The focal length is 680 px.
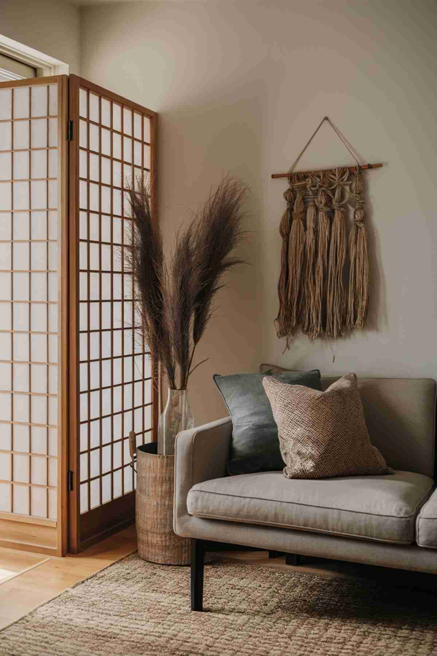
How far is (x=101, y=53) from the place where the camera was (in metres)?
3.86

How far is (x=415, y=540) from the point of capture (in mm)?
2197

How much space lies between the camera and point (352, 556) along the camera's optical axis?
2279 millimetres

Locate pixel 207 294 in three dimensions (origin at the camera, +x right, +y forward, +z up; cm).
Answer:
(-5, 325, 16)

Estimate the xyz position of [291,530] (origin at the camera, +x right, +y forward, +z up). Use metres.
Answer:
(0.25, 2.38, -0.71)

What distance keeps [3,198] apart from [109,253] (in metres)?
0.58

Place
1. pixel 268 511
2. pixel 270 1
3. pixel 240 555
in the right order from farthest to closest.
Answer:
pixel 270 1 > pixel 240 555 > pixel 268 511

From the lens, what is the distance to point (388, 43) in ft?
10.5

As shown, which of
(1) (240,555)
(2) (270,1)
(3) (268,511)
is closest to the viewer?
(3) (268,511)

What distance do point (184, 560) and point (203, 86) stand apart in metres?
2.40

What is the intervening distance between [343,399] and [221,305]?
1.12 metres

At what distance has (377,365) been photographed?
3264 mm

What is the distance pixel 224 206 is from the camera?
326cm

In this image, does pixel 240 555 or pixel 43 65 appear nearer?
pixel 240 555

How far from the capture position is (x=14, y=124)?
10.8 ft

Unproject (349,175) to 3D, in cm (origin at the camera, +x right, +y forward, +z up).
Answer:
(63, 327, 74)

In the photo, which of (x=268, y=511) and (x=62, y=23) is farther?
(x=62, y=23)

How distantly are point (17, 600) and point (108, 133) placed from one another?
2206 millimetres

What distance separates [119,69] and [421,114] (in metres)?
1.71

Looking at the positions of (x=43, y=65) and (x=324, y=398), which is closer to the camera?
(x=324, y=398)

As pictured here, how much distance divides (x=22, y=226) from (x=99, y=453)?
46.3 inches

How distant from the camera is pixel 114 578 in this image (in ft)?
9.30

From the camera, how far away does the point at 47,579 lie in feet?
9.30
